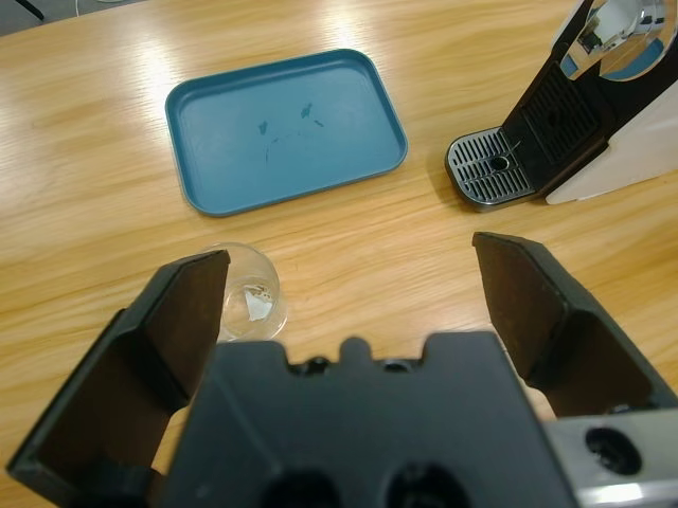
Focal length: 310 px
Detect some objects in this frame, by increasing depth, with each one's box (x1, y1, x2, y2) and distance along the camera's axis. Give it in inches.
1. black coffee machine: [446, 0, 678, 210]; 9.2 in
2. clear glass cup: [203, 242, 287, 341]; 11.5 in
3. blue tray: [165, 50, 407, 216]; 13.5 in

